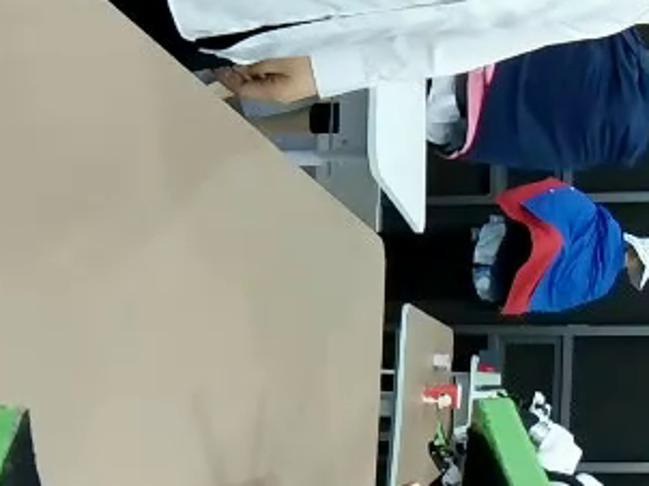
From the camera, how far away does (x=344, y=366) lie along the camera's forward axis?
1032 millimetres

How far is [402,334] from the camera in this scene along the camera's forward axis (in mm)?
2153

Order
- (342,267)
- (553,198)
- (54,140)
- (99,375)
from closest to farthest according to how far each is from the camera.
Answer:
(54,140) → (99,375) → (342,267) → (553,198)

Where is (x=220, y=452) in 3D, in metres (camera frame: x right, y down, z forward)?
(-0.084, 0.175, 0.631)

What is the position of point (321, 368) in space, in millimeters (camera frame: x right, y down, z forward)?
(-2, 150, 923)

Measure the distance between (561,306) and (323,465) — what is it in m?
2.57

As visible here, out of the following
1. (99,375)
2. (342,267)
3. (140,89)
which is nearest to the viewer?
(99,375)

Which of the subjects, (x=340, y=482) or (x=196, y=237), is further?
(x=340, y=482)

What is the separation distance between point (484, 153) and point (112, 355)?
2049 millimetres

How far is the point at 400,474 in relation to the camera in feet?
7.07

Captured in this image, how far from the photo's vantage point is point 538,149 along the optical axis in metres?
2.33

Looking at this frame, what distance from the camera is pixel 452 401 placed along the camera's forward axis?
103.63 inches

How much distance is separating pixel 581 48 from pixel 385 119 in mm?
1097

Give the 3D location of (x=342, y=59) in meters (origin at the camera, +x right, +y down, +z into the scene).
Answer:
(0.020, -0.184, 0.771)

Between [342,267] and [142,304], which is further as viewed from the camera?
[342,267]

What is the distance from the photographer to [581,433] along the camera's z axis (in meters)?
4.54

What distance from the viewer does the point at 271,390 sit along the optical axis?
754mm

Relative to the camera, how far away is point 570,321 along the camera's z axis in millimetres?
4635

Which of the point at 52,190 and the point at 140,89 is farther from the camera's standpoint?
the point at 140,89

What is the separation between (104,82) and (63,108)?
4.9 centimetres

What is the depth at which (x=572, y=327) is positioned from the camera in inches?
181.77

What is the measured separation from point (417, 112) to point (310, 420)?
3.245ft

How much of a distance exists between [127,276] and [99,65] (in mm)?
135
